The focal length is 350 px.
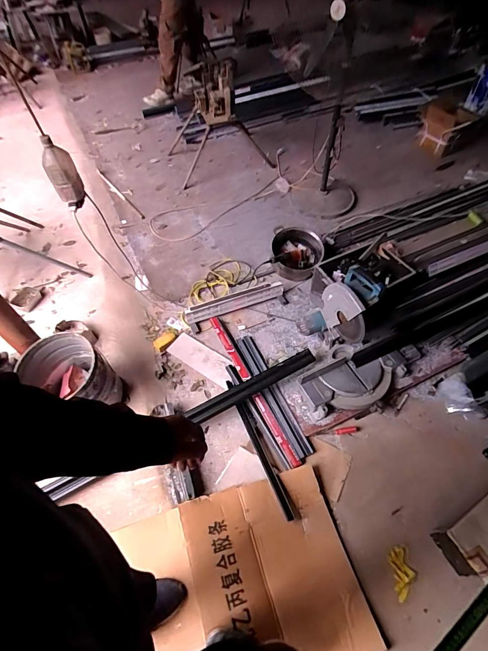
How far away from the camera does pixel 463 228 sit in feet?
6.872

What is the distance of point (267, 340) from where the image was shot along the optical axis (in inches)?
67.30

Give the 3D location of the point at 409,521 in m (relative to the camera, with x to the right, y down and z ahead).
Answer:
(0.600, 0.713, 1.294)

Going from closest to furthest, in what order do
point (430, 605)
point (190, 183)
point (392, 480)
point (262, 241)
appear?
point (430, 605) → point (392, 480) → point (262, 241) → point (190, 183)

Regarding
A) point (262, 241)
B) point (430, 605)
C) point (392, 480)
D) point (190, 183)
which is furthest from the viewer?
point (190, 183)

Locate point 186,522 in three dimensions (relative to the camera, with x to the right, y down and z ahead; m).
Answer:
(-0.198, 0.679, 1.212)

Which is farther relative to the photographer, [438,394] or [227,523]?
[438,394]

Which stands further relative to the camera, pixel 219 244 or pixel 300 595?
pixel 219 244

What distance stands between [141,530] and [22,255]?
150.2 cm

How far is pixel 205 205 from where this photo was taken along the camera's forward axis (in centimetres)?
225.6

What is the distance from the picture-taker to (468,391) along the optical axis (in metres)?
1.455

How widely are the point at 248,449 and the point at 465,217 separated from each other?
1886 millimetres

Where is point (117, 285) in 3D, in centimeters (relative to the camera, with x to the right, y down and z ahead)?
(-65.8, -20.6, 180.5)

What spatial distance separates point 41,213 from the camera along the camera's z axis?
7.145 feet

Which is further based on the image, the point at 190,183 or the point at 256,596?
the point at 190,183

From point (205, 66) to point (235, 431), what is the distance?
7.319 ft

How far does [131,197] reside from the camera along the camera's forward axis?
2241 mm

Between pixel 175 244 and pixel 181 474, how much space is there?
127.7 centimetres

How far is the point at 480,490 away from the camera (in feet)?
4.357

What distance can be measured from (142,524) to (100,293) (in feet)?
3.563

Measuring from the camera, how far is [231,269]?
193.6cm

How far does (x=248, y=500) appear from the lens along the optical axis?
1.289 meters

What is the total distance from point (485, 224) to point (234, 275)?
1488mm
